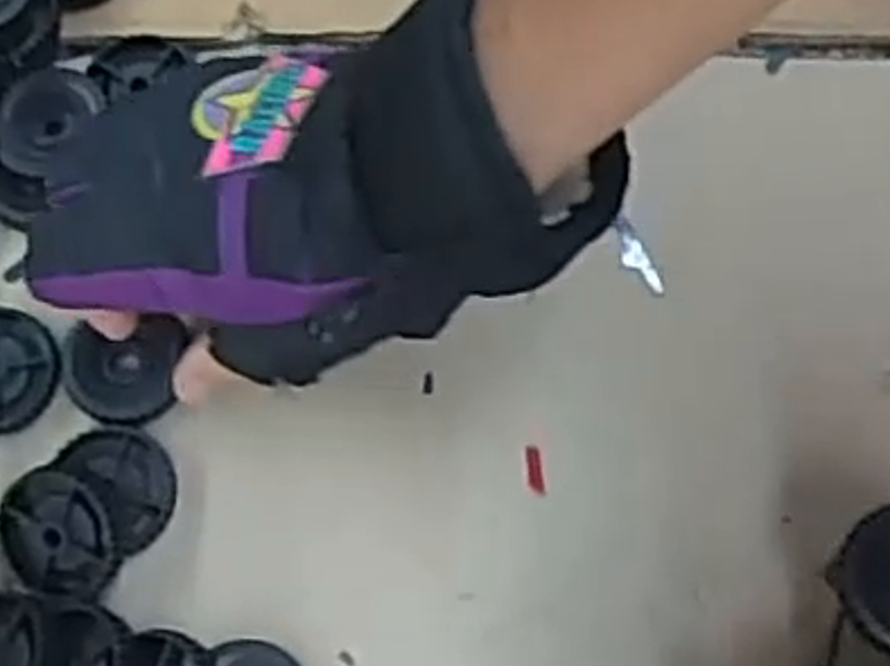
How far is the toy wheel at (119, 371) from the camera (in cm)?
52.5
